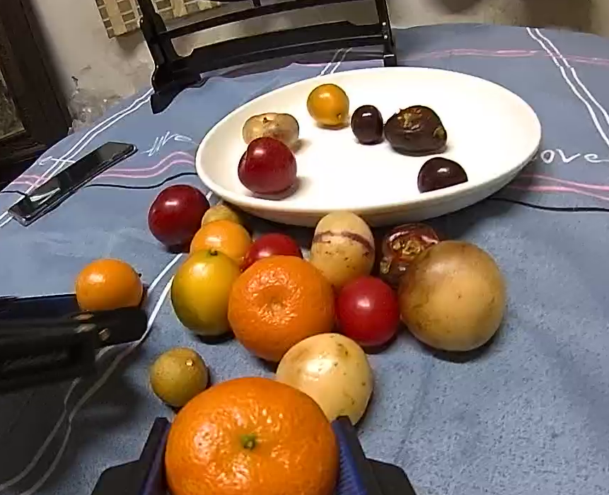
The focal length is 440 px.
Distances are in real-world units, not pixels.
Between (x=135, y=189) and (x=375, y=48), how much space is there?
17.79 inches

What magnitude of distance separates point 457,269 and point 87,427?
179mm

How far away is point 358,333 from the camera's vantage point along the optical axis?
0.17 m

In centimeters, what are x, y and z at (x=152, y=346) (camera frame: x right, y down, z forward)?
(-7.8, 5.0, 21.0)

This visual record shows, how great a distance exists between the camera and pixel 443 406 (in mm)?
153

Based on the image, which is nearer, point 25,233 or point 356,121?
point 356,121

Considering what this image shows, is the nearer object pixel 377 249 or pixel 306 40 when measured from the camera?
pixel 377 249

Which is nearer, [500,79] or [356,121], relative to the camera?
[356,121]

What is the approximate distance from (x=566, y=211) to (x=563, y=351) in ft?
0.35

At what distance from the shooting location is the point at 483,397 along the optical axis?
15.2 centimetres

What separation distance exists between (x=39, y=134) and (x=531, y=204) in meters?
1.70

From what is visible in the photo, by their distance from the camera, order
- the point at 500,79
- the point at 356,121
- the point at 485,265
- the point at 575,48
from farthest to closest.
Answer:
the point at 575,48 → the point at 500,79 → the point at 356,121 → the point at 485,265

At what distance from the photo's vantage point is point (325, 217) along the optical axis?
8.39 inches

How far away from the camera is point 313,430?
0.10m

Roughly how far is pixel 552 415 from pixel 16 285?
0.37 meters

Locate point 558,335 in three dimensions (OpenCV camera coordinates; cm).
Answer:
(11.3, 3.3, 16.6)

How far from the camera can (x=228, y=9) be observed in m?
1.17

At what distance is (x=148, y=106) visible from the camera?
61.8 centimetres

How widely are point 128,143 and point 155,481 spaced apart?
0.48m

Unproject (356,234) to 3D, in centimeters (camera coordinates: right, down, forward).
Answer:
(2.3, -0.6, 19.7)

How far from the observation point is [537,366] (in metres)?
0.16

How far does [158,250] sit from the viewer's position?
28.4 centimetres

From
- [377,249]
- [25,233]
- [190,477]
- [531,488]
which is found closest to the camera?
[190,477]
